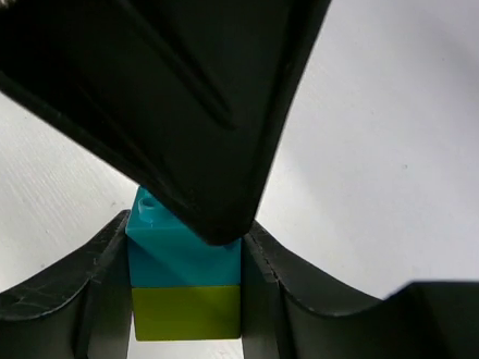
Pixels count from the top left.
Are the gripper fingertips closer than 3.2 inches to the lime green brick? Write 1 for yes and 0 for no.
1

